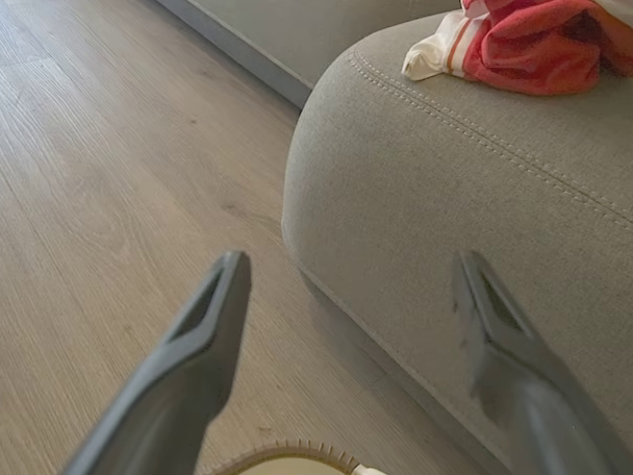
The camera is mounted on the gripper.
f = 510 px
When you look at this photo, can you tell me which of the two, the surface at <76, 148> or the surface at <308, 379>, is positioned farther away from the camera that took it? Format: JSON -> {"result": "surface at <76, 148>"}
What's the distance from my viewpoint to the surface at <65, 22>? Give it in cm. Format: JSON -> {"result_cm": 119.8}
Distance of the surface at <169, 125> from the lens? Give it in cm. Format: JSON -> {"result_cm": 92.4}
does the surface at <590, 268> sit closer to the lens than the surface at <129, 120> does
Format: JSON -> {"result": true}
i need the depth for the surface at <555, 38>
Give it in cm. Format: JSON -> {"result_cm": 33.8}
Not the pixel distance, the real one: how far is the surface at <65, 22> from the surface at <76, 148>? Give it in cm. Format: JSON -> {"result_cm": 53.3}
